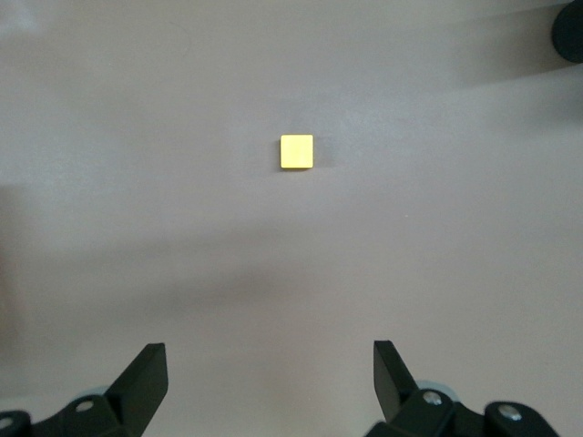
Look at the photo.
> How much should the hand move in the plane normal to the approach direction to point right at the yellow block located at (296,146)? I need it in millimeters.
19mm to the right and 129mm up.
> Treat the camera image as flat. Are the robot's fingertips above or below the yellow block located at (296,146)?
Below.
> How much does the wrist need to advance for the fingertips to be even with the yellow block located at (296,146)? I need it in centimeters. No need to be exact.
About 41cm.
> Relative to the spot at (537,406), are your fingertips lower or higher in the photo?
Higher.
